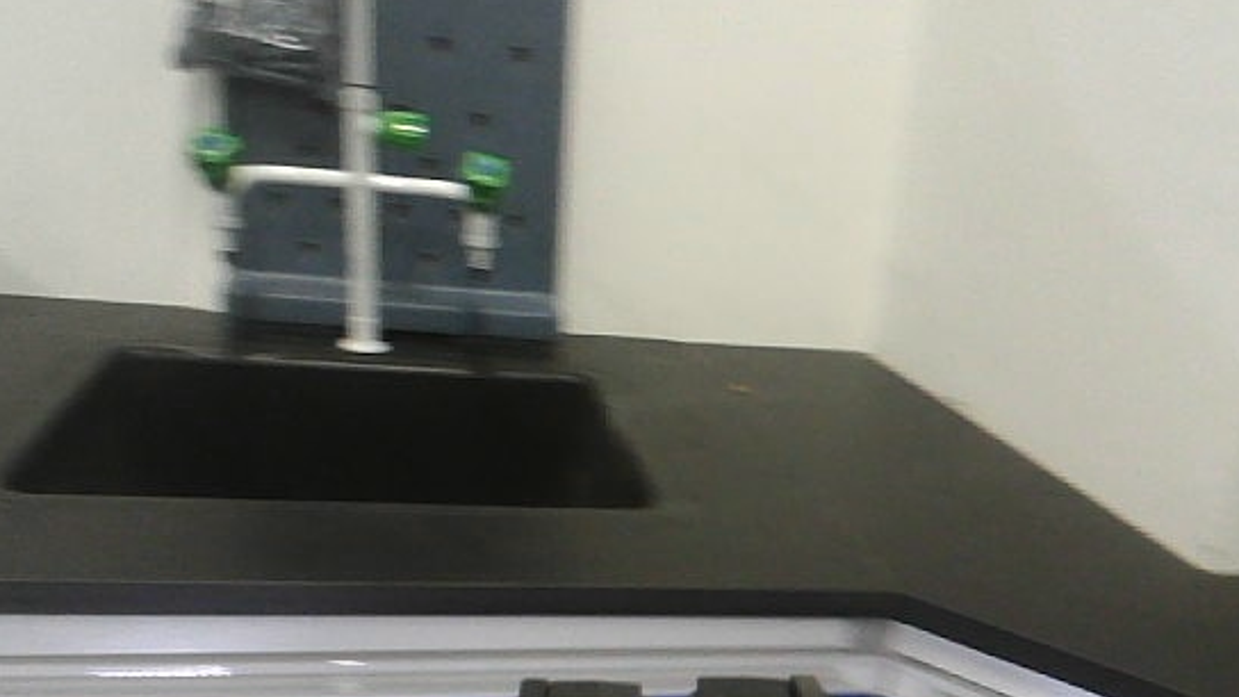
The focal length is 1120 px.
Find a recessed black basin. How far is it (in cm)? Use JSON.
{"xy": [162, 424], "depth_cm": 117.1}
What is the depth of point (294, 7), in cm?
121.0
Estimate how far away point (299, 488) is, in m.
1.215
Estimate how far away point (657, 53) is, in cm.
139.6
